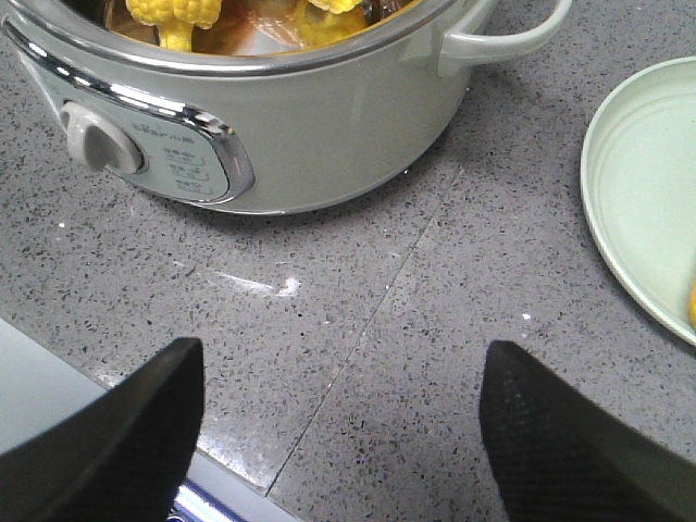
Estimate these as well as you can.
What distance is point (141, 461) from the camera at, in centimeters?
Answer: Maybe 8.6 centimeters.
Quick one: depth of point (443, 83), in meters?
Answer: The camera is 0.261 meters from point (443, 83).
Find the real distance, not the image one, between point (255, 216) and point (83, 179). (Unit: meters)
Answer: 0.109 meters or so.
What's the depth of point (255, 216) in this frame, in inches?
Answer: Looks like 12.9 inches.
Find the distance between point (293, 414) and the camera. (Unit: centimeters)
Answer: Approximately 28.4 centimeters.
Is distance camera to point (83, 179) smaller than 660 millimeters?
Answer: yes
